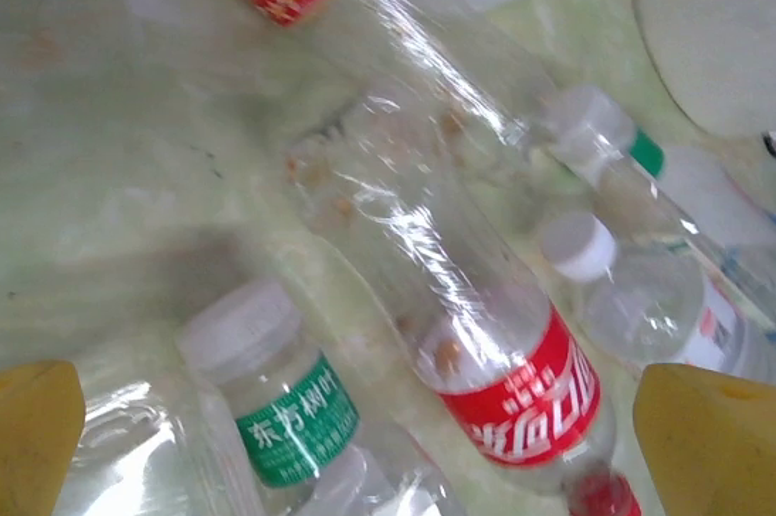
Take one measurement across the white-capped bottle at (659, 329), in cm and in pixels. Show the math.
Real span ≈ 6.3 cm
Opposite edges: (632, 370), (701, 269)
Span in the image = sqrt((701 - 632)^2 + (370 - 269)^2) = 122 px
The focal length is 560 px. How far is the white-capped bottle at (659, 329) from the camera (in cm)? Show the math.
Depth = focal length * real span / span in the image = 560 * 6.3 / 122 = 28.9 cm
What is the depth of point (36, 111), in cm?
18.2
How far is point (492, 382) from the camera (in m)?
0.208
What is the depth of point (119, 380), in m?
0.187
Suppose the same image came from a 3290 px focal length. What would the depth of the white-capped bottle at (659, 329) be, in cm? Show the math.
Depth = focal length * real span / span in the image = 3290 * 6.3 / 122 = 169.9 cm
